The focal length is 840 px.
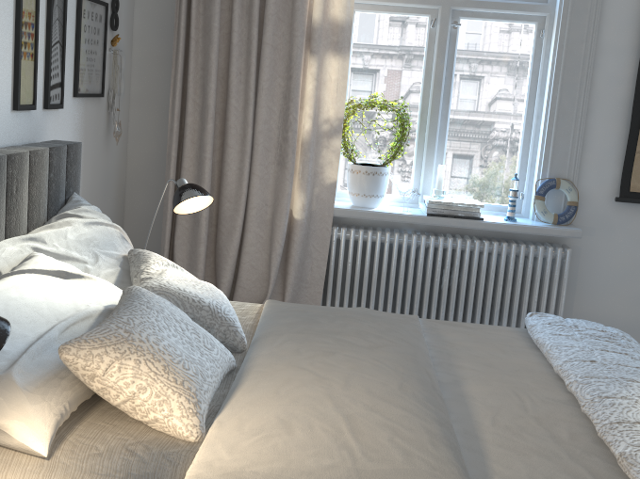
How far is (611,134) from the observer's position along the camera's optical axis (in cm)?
411

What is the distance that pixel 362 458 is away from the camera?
170 centimetres

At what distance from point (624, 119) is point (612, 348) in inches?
73.0

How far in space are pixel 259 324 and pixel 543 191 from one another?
1996 millimetres

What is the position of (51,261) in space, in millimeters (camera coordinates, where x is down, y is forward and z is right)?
(62, 2350, -766)

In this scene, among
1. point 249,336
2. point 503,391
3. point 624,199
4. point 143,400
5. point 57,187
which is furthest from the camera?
point 624,199

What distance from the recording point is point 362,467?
5.49ft

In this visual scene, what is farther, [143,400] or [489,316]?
[489,316]

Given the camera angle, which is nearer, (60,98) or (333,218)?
(60,98)

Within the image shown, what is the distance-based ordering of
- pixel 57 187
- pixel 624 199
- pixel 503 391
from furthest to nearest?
pixel 624 199
pixel 57 187
pixel 503 391

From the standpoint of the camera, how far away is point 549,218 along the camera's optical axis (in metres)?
4.09

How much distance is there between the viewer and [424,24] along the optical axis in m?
4.19

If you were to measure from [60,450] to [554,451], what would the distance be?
107cm

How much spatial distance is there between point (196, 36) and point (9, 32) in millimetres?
1297

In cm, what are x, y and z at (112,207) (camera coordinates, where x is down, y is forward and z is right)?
(-16, 409, -103)

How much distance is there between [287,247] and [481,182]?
3.49ft

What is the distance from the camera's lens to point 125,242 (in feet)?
9.33

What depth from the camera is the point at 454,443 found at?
183 centimetres

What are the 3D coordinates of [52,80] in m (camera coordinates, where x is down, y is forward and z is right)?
(-0.60, 3.09, -1.01)

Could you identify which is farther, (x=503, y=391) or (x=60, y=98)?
(x=60, y=98)

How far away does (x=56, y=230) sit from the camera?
102 inches

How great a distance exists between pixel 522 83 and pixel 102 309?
276 cm

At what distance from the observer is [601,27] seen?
4029 millimetres
